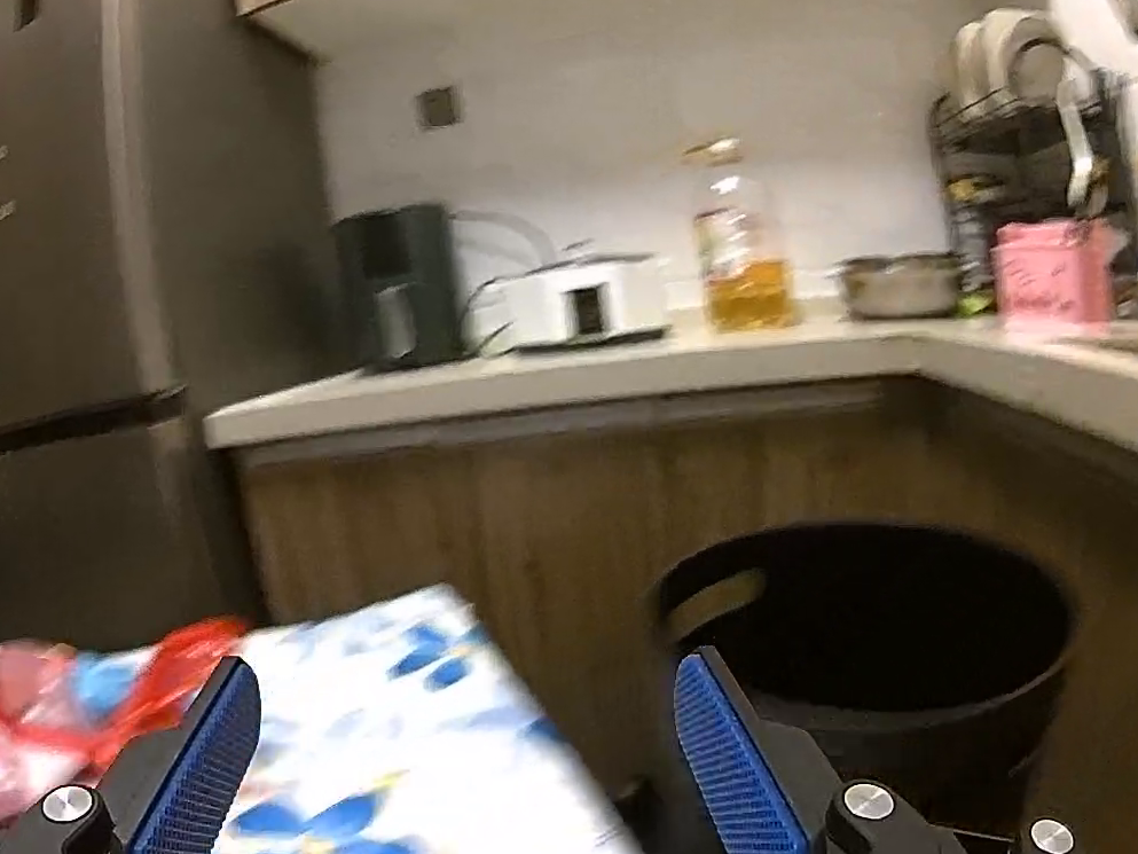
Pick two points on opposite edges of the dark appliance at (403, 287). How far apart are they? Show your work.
True size: about 21.6 cm
Edges: (341, 296), (459, 280)
Size in the image = sqrt((459 - 341)^2 + (296 - 280)^2) = 119 px
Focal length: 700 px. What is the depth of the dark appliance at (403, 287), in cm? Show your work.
Depth = focal length * true size / size in the image = 700 * 21.6 / 119 = 127.1 cm
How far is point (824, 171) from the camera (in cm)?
116.7
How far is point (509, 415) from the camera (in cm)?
88.9
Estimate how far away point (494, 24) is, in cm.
124.7
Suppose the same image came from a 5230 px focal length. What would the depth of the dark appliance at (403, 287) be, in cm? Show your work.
Depth = focal length * true size / size in the image = 5230 * 21.6 / 119 = 949.3 cm
